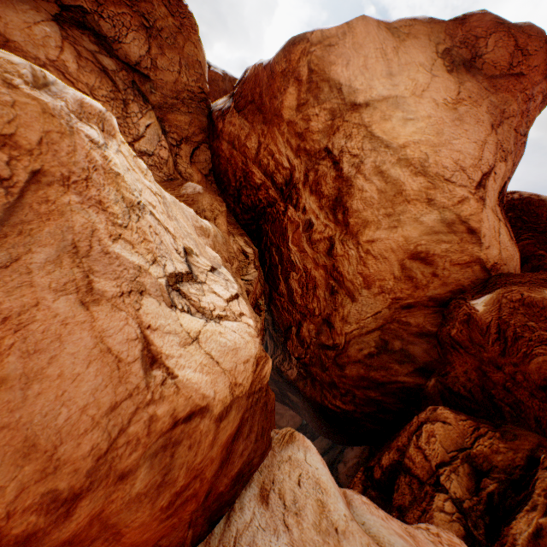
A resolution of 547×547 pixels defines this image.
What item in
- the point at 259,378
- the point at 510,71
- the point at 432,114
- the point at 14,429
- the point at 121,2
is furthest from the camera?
the point at 121,2

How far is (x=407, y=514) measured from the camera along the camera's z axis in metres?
9.00

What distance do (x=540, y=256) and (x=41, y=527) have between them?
3192 cm

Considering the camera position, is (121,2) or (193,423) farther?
(121,2)

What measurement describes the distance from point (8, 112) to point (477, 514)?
14.3 metres

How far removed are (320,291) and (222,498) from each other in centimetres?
1089

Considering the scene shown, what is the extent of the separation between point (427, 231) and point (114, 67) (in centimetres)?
1785

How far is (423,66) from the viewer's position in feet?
41.6

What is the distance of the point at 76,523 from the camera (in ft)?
12.4

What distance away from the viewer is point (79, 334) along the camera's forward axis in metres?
4.10

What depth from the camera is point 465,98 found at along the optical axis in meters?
13.4

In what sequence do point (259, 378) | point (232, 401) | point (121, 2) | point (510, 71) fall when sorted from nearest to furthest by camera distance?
point (232, 401), point (259, 378), point (510, 71), point (121, 2)

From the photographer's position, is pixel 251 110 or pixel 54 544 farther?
pixel 251 110

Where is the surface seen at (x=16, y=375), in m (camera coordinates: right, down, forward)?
(-3.33, 1.33, 3.55)

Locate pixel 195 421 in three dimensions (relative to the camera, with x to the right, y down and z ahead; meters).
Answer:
(-1.51, 2.86, 5.28)

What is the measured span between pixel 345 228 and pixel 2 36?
53.1ft

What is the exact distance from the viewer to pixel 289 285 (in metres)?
17.3

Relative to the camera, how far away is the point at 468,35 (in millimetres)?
14375

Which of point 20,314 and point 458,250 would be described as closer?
point 20,314

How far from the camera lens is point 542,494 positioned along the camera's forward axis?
25.5 feet

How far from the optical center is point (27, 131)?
4.07 metres

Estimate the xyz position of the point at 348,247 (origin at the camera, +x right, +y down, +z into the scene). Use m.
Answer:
(3.79, -1.32, 13.88)

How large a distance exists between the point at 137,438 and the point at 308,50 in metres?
16.0
